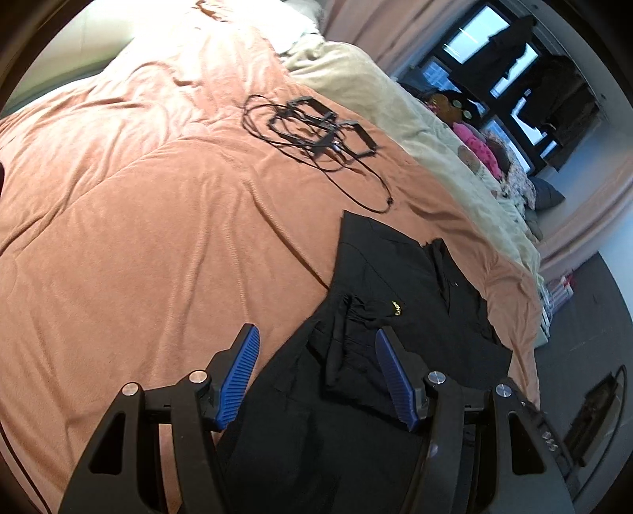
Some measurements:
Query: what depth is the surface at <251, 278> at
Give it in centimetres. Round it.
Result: 26cm
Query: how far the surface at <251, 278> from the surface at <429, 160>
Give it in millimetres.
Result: 771mm
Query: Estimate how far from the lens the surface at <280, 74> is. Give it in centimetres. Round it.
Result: 47cm
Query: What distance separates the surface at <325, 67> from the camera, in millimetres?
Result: 606mm
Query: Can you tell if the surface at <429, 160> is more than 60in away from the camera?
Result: No
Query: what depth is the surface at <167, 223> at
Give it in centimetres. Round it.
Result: 24cm
